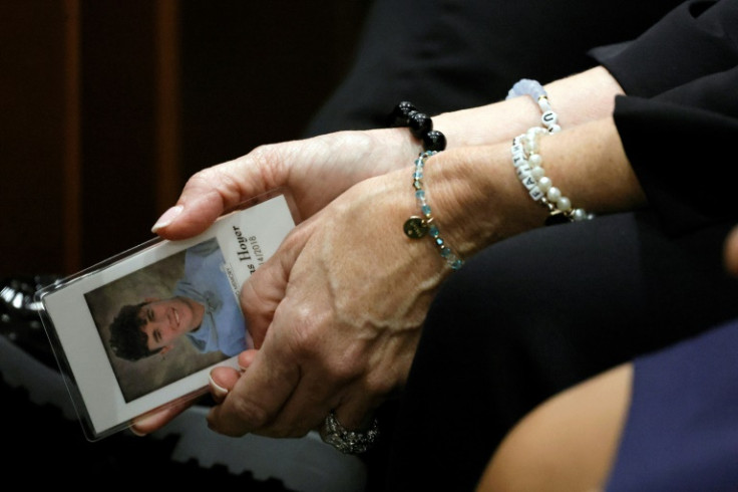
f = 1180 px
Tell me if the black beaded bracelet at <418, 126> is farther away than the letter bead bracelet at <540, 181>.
yes
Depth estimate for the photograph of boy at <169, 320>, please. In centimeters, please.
approx. 53.0 centimeters
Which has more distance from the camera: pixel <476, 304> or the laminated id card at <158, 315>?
the laminated id card at <158, 315>
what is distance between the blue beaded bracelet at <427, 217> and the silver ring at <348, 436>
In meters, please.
approx. 0.109 meters
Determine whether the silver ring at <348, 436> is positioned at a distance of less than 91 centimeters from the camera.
yes
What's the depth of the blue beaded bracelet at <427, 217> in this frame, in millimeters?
approx. 486 millimeters
